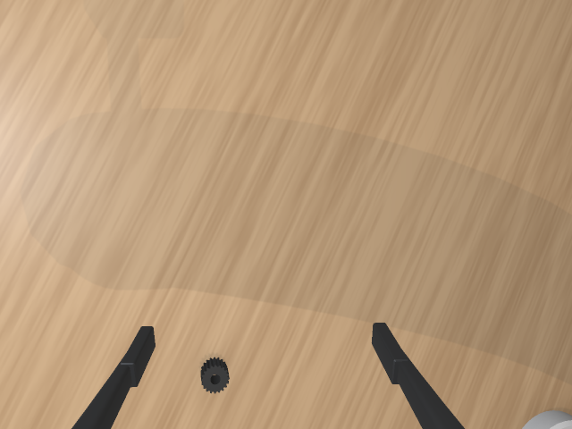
Operator: Order the surface at x=254, y=39 and the surface at x=23, y=210 by distance to the camera: which is closest?
Robot: In the comparison between the surface at x=254, y=39 and the surface at x=23, y=210, the closer to the camera is the surface at x=23, y=210.
Operator: please estimate depth for the surface at x=549, y=328
I need it in centimetres.
Robot: Measured from the camera, the surface at x=549, y=328 is 36.9 centimetres away.
Operator: Tell me by how much the surface at x=366, y=6 is farther from the camera than the surface at x=177, y=239. I need it in centimetres.
Robot: The difference in camera distance, the surface at x=366, y=6 minus the surface at x=177, y=239, is 4.7 centimetres.
Operator: What is the depth value of the gear at x=215, y=380 in centimetres?
Robot: The gear at x=215, y=380 appears at a camera distance of 27.4 centimetres.
Operator: What's the distance to the surface at x=495, y=269 from the camera position in centimetres?
Robot: The depth of the surface at x=495, y=269 is 35.4 centimetres.
Operator: Looking at this photo, what's the depth of the surface at x=142, y=88 in centimetres?
Robot: Looking through the camera, the surface at x=142, y=88 is about 27.2 centimetres away.
